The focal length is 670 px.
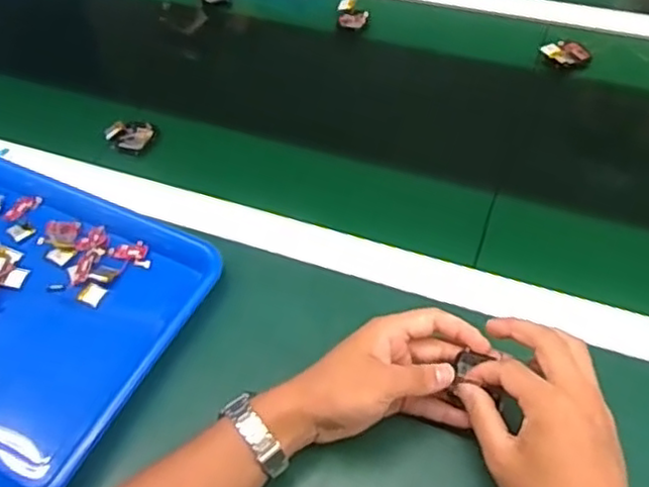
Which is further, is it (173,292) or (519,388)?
(173,292)

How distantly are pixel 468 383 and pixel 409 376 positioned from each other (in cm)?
4.2

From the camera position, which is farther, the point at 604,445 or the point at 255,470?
the point at 255,470

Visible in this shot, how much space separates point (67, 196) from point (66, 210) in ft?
0.05

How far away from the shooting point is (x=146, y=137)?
712 mm

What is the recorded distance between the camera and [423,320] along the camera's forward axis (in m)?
0.48

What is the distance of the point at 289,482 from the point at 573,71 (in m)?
0.54

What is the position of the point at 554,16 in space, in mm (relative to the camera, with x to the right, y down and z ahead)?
(270, -266, 768)

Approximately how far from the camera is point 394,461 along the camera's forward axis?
0.49m

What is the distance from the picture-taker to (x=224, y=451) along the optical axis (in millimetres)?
444

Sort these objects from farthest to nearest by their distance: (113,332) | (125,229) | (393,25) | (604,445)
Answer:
(393,25), (125,229), (113,332), (604,445)

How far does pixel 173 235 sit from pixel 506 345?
12.54 inches

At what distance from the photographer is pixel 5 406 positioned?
537 millimetres

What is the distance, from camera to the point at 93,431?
1.617 ft

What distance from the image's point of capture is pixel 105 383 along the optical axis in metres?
0.53

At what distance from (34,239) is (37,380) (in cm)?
14.4

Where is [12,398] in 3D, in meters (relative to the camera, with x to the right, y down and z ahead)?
(-0.247, 0.122, 0.541)

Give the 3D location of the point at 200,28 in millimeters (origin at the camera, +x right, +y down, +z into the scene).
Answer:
(-229, -397, 1217)

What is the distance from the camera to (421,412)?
19.60 inches

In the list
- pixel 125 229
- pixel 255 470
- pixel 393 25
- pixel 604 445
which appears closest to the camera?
pixel 604 445

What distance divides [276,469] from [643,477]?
0.871 feet

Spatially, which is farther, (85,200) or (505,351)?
(85,200)

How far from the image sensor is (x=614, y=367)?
1.723 ft
